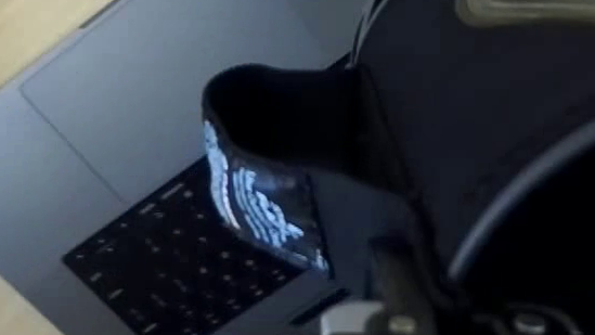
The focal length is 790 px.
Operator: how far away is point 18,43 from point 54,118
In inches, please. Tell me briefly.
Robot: Best guess: 1.9 inches.
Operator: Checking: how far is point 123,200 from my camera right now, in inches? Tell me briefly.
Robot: 20.1 inches.
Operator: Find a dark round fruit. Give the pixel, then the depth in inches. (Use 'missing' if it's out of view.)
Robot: missing
